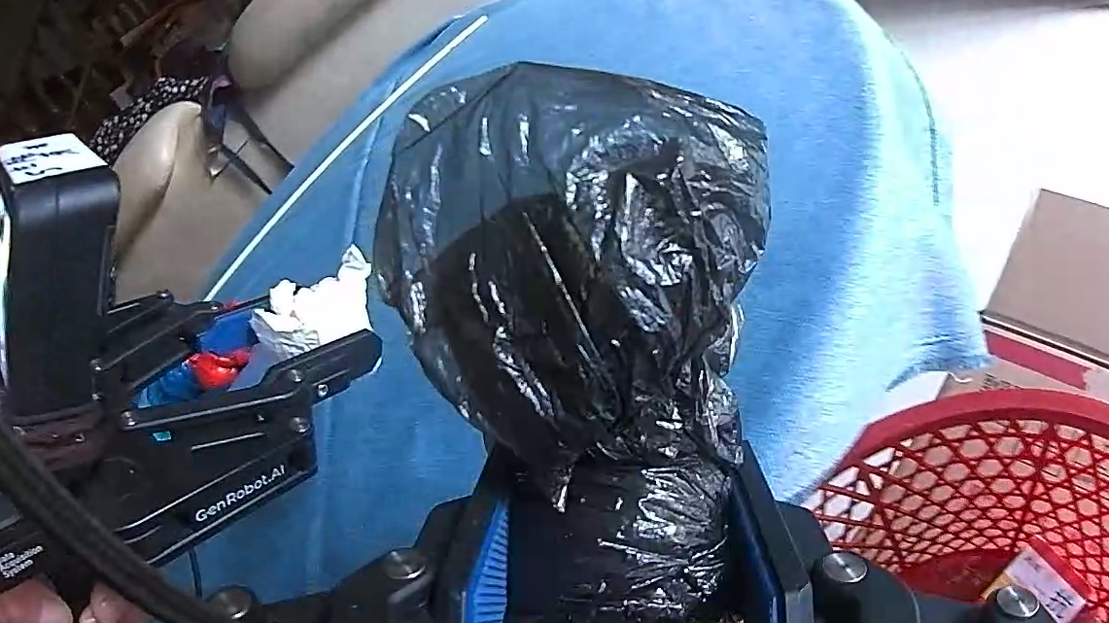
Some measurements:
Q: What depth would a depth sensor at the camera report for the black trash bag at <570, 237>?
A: 8.5 cm
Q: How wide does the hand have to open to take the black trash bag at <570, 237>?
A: 5.9 cm
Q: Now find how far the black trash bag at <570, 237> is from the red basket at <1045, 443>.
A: 23.3 cm
